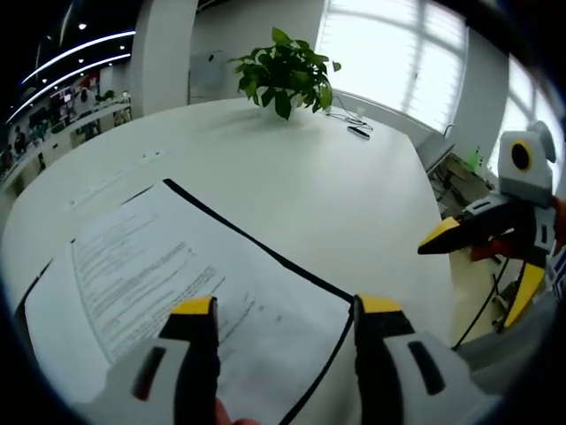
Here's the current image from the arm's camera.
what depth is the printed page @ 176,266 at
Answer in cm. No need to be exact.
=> 15 cm
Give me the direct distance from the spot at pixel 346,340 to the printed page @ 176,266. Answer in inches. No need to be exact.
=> 7 in
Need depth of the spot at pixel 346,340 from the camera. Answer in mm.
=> 127 mm
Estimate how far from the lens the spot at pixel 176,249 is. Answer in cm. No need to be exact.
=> 16 cm
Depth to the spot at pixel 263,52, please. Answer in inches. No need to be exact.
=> 19 in
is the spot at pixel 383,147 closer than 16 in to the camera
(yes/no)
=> No
